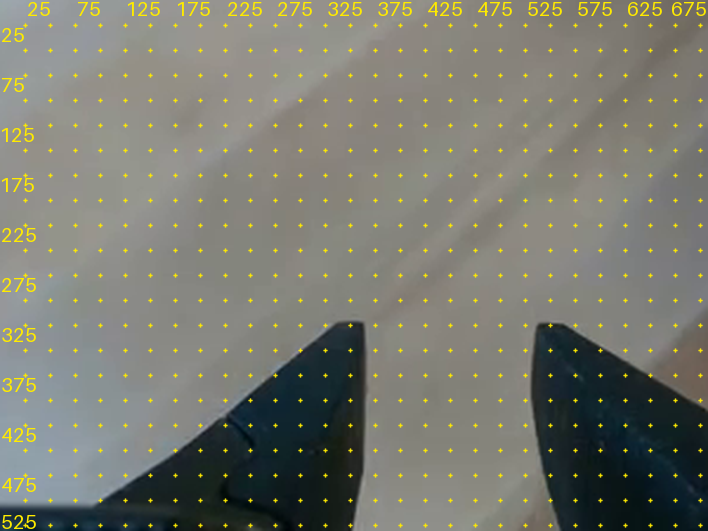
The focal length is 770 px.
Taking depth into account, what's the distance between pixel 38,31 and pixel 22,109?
2.4 cm.
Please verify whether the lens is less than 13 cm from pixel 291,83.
No.
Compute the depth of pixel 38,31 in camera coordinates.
23.0 cm.
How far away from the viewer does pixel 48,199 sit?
22.7 cm.
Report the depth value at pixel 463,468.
23.4 cm.
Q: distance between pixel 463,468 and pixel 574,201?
9.1 cm.
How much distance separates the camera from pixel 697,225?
24.9 cm.
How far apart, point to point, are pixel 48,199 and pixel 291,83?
8.0 cm.
